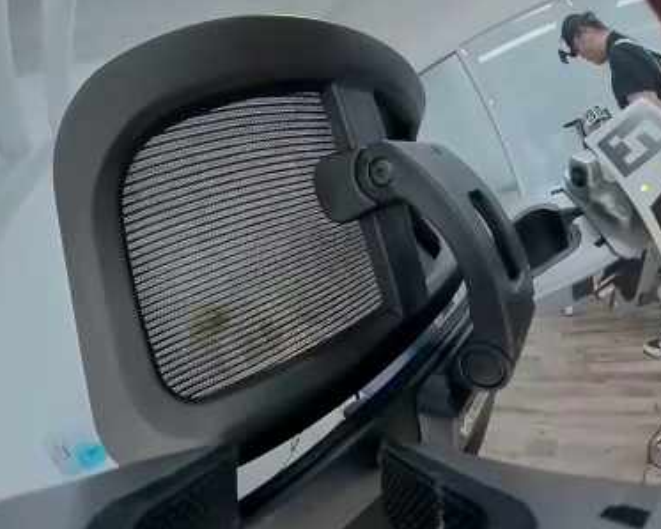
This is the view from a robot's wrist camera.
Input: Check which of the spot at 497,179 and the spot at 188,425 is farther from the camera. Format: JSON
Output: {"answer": "spot at 497,179"}
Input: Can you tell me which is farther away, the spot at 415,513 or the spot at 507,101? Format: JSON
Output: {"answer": "spot at 507,101"}
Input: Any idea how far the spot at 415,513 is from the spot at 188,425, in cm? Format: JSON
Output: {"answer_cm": 8.5}
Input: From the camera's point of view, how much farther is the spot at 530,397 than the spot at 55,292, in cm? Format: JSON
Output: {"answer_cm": 56.3}
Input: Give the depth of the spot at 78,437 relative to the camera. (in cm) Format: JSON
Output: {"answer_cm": 62.1}
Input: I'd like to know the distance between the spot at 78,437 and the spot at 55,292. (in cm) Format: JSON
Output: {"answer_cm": 57.4}
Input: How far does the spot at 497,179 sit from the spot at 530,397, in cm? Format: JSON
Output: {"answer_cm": 194.9}
